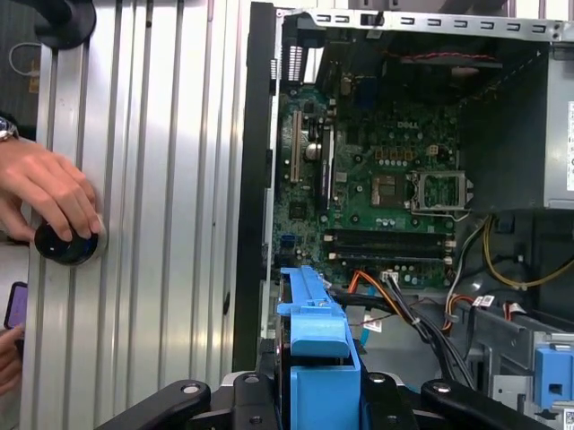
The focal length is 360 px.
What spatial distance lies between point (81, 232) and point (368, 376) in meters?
0.399

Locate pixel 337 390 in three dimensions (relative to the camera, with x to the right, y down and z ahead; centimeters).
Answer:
(1.6, 5.1, 10.5)

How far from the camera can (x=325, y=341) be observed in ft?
0.354

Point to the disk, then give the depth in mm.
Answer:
(314, 336), 110 mm

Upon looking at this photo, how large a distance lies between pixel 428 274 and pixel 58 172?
1.502 feet

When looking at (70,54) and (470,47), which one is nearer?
(470,47)

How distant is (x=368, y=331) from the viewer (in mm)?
387

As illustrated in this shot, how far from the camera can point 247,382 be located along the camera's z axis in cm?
11.1

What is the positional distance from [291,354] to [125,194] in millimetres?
406

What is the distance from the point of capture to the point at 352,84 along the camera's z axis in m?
0.424

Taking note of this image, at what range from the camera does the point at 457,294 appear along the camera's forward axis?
1.442 feet

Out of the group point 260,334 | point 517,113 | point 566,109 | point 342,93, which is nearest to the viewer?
point 260,334

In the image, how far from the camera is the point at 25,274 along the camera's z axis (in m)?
0.632

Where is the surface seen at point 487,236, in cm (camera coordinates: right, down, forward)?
(24.1, 2.0, 42.0)

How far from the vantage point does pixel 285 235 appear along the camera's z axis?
1.413ft

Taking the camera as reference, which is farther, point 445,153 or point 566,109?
point 445,153

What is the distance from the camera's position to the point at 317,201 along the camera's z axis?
439mm

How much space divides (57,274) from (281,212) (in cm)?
29.7
